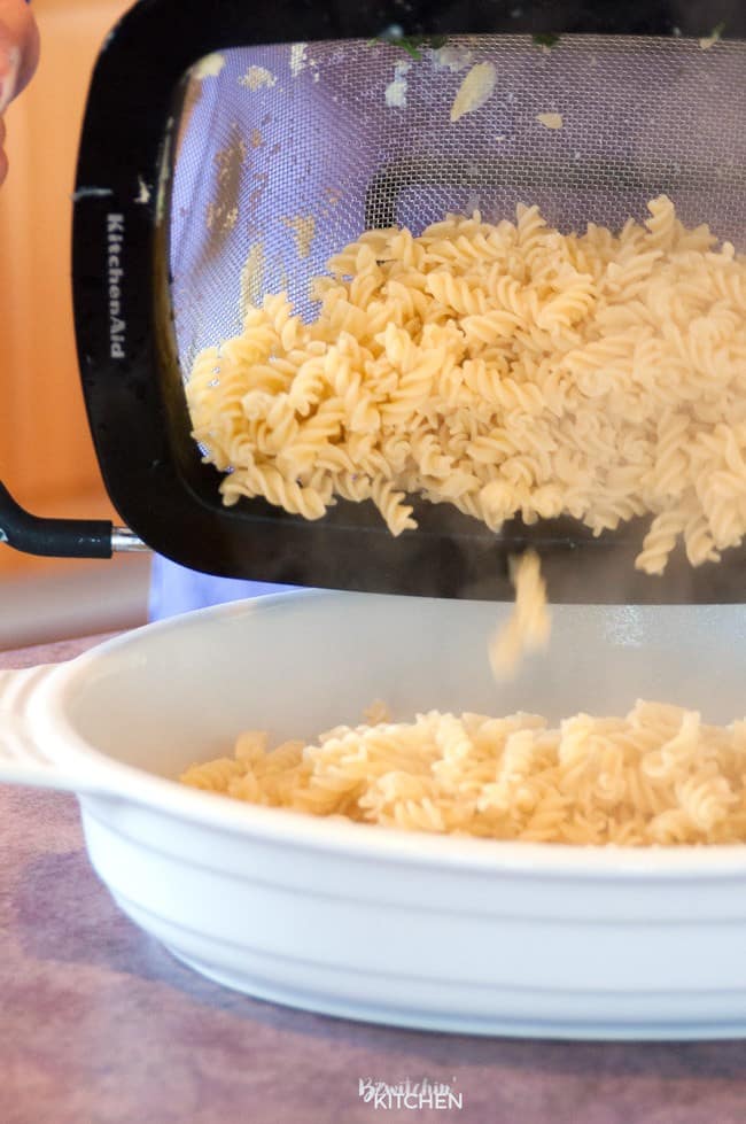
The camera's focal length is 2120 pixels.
Question: How far from the camera would you say the falling pasta noodle near x=522, y=619 is, in mm?
Answer: 786 millimeters

Question: The kitchenaid logo text near x=115, y=285 — depth, in mm?
Answer: 720 millimeters

Question: Estimate the real-world distance between the kitchenaid logo text near x=115, y=285 and the falling pasta noodle near x=522, y=619. Answer in mm.
Answer: 196 millimeters

Question: Is it more than 1000 millimeters from the camera to point x=246, y=192?
Answer: No

